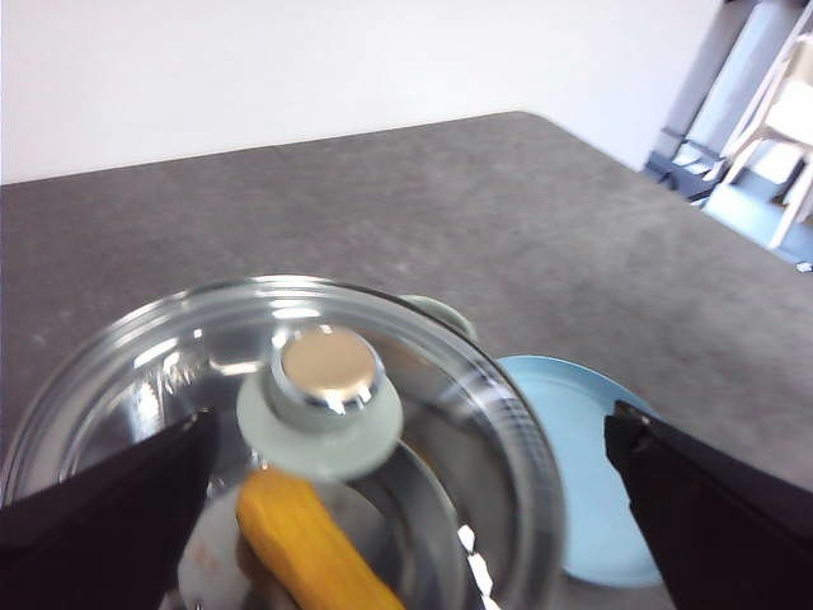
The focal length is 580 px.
Prompt: Is the lid near (332, 381) sitting left or right of the fingertips?
Response: Left.

Prompt: Should you shift left or right to be lined up with the plate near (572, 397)?
Response: Right.

Prompt: How much further along its pointing direction must the tool tip go to reach the level of the plate?
Response: 341 mm.

